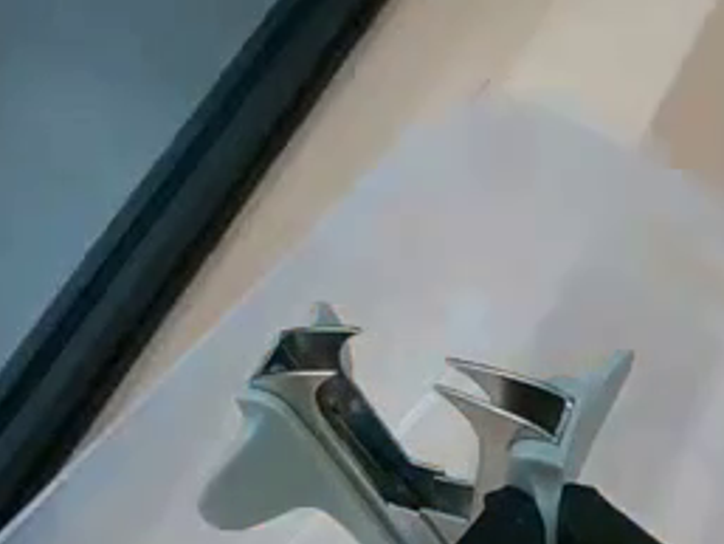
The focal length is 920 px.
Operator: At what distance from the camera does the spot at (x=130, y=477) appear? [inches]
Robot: around 9.7 inches
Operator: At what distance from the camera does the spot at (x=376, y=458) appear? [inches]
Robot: around 5.3 inches
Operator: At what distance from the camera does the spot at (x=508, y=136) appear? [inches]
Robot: around 10.9 inches
